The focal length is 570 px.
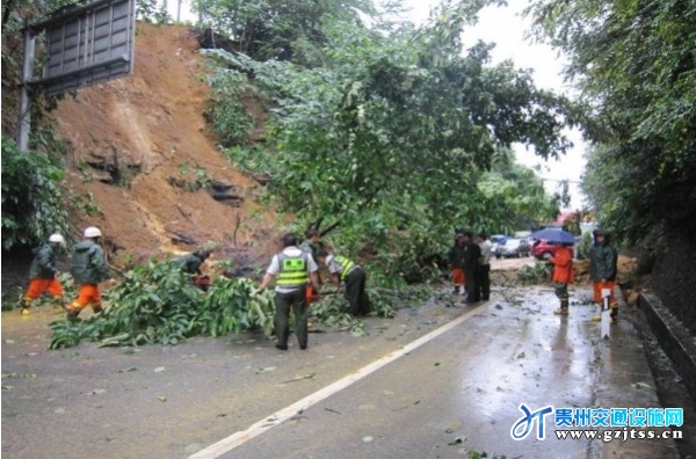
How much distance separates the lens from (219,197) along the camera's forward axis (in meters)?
20.3

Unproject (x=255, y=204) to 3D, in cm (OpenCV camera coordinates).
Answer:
(-337, -91, 2077)

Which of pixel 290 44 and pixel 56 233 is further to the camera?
pixel 290 44

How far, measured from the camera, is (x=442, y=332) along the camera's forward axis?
9.54m

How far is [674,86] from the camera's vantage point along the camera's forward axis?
17.4 feet

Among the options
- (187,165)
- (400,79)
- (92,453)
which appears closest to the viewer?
(92,453)

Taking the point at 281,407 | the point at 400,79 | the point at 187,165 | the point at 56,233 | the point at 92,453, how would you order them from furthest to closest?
the point at 187,165 > the point at 56,233 > the point at 400,79 > the point at 281,407 > the point at 92,453

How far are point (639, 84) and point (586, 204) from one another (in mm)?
14721

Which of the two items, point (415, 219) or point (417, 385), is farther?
point (415, 219)

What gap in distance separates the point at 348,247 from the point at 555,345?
6393mm

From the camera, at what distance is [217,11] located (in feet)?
78.0

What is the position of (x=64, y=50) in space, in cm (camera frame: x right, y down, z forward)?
(-708, -447, 1420)

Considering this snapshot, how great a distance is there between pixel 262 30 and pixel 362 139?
16.0 metres

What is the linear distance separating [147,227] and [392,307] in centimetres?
860

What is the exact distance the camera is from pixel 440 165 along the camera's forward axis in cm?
1205

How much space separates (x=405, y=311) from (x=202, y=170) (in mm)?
11015

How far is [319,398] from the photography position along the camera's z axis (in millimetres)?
5684

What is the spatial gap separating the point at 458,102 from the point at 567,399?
6.97 meters

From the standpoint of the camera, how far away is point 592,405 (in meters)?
5.51

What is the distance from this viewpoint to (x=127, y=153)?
1859 centimetres

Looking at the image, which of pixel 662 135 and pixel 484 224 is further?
pixel 484 224

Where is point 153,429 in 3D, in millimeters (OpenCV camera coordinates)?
(-1649, 1698, 4828)

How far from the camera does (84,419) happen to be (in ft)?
16.7
